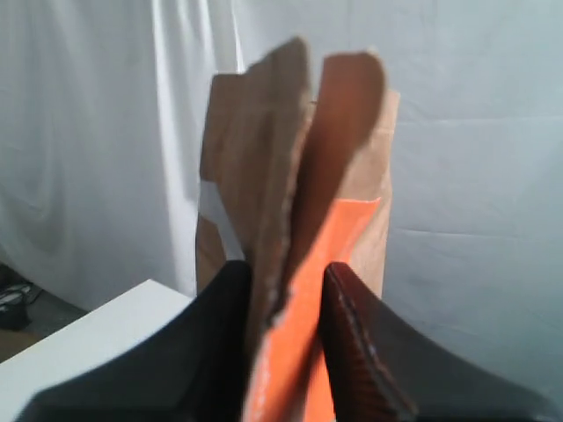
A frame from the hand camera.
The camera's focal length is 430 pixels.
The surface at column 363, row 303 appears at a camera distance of 9.1 cm.
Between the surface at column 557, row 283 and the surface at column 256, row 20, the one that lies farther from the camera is the surface at column 256, row 20.
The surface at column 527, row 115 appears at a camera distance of 78.4 cm.
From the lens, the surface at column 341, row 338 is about 9.1 cm away.
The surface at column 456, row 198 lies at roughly 91.5 cm from the camera.
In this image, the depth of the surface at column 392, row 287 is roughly 108.9 cm.
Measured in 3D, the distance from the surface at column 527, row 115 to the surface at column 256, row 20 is 60.3 cm.
